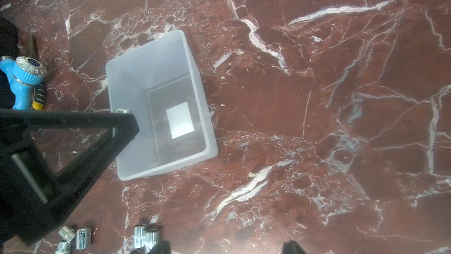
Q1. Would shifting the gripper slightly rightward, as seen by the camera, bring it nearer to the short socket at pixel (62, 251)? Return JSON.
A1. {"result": "no"}

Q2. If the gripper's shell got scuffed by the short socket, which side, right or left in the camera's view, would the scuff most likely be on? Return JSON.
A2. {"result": "left"}

